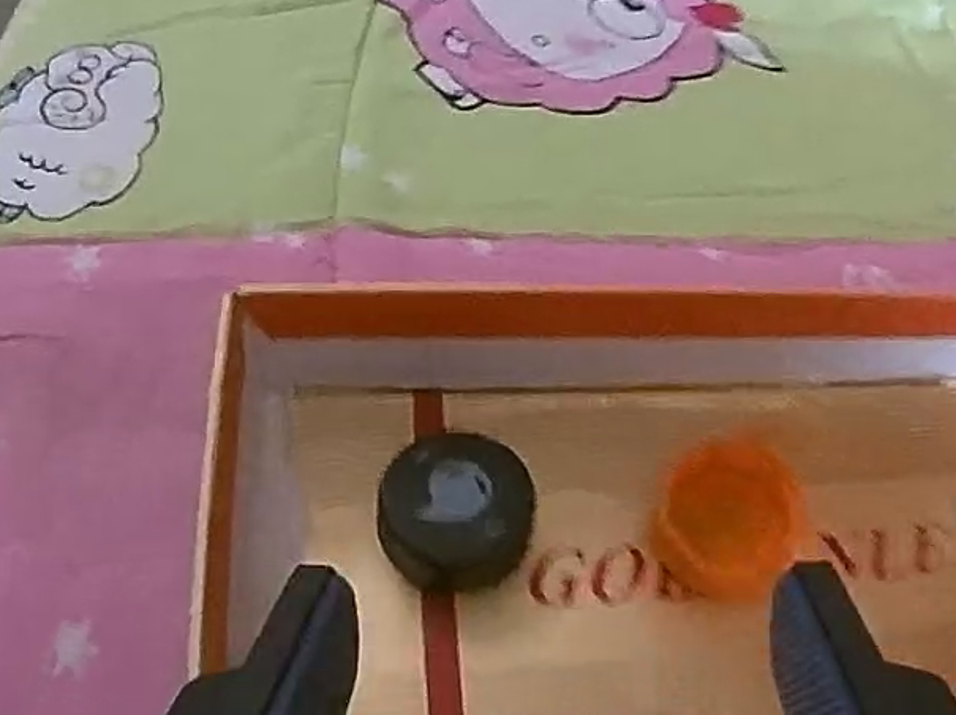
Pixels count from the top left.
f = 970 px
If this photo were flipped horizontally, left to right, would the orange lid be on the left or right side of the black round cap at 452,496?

Left

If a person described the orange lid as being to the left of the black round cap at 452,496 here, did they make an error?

Yes

